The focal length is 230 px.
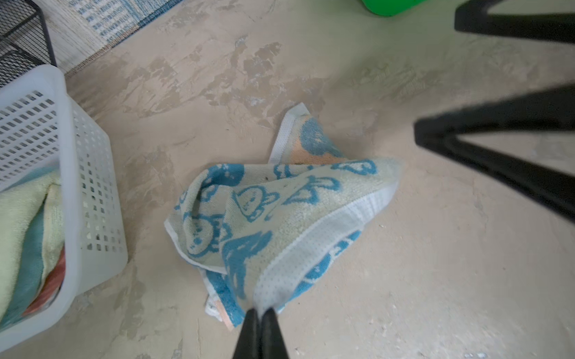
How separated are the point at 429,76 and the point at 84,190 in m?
0.402

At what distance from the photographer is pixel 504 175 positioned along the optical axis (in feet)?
0.354

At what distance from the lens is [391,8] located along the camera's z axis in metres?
0.289

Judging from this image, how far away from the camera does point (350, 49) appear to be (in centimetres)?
30.3

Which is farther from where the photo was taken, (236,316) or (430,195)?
(430,195)

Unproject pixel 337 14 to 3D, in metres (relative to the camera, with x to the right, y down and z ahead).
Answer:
(0.067, -0.213, 0.317)

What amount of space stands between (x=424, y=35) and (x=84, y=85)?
523mm

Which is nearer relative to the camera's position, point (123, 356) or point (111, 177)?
point (123, 356)

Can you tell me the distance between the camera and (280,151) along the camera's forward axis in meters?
0.275

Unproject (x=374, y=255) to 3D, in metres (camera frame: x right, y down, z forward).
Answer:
(0.085, 0.071, 0.248)

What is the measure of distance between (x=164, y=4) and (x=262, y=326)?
512 mm

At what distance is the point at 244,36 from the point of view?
1.085 ft

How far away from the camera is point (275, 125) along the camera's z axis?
0.962 feet

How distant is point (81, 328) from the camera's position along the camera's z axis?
0.266 meters

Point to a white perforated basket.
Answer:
(86, 182)

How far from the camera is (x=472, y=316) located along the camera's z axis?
0.230m

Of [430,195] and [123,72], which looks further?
[123,72]

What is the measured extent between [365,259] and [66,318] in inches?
14.61
